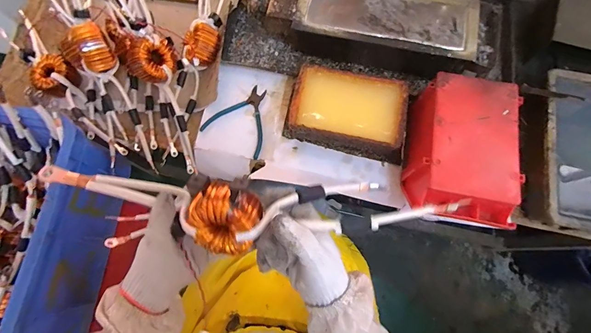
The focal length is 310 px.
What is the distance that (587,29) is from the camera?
0.592 m

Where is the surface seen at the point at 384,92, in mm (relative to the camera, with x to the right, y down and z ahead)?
(164, -136, 565)

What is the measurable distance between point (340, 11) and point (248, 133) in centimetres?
29.2

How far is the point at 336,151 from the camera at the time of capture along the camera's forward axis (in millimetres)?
594

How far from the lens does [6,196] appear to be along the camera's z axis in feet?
1.772

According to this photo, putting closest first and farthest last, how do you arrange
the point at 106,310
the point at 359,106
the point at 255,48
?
the point at 106,310 → the point at 359,106 → the point at 255,48

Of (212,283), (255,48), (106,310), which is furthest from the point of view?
(255,48)

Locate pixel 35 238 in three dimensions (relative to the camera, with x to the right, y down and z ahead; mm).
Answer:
(-371, 103, 439)

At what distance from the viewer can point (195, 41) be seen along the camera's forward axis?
598 millimetres

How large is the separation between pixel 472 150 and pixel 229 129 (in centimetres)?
42.8

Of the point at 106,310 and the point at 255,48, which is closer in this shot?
the point at 106,310

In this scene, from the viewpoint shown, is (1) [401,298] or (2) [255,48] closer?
(2) [255,48]

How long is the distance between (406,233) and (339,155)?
857mm

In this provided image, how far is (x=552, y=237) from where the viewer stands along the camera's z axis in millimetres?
1008

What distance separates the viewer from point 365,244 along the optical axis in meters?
1.294

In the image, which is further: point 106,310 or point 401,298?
point 401,298

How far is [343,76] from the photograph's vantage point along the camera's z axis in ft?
1.896

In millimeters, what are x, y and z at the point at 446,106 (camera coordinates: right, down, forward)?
(247, -98, 502)

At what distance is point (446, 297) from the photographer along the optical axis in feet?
4.092

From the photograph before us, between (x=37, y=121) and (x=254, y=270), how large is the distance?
42.7 cm

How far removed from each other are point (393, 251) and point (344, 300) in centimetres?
105.5

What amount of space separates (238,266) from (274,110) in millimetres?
302

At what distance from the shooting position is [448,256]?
127.5cm
